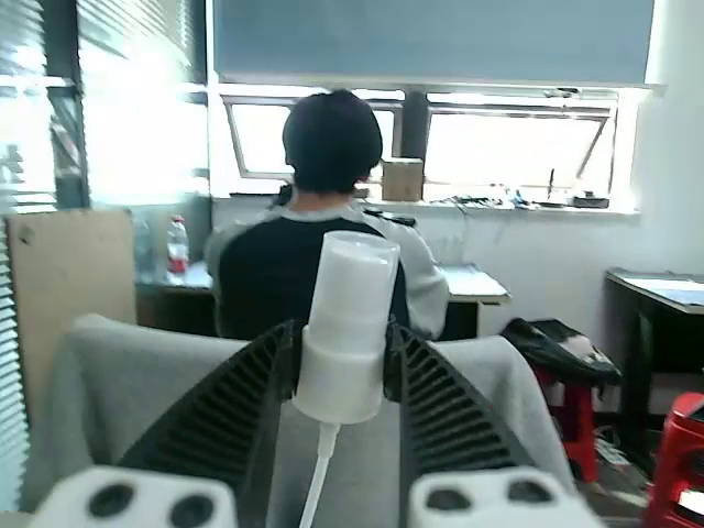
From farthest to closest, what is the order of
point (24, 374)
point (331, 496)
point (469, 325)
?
point (469, 325), point (24, 374), point (331, 496)

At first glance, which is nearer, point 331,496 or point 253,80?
point 331,496

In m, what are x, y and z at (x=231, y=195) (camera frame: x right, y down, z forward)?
(-0.655, -0.350, 2.514)

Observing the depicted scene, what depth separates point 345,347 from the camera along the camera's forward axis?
4.99 inches

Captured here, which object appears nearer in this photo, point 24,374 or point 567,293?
point 24,374

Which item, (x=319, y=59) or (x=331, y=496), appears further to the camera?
(x=319, y=59)

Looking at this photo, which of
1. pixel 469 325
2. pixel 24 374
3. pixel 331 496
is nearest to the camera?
pixel 331 496

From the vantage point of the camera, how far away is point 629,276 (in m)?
2.381

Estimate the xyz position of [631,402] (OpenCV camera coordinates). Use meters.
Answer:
(1.238, 0.630, 2.275)

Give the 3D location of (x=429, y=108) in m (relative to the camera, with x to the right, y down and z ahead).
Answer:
(0.349, -0.792, 2.521)

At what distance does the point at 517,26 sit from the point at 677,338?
159.7cm

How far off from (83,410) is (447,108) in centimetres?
231.7

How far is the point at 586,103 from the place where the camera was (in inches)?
96.57

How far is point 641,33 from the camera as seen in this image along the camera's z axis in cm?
232.8

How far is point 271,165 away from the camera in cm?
248.2

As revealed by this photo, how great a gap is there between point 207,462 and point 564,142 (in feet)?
8.886

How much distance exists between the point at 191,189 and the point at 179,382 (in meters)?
1.897

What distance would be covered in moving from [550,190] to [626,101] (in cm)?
53.4

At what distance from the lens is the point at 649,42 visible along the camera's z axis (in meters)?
2.342

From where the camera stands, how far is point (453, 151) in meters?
2.547

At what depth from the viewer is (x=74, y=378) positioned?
0.528 meters

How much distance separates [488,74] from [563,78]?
35.3 cm

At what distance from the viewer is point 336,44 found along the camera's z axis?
242.9 centimetres
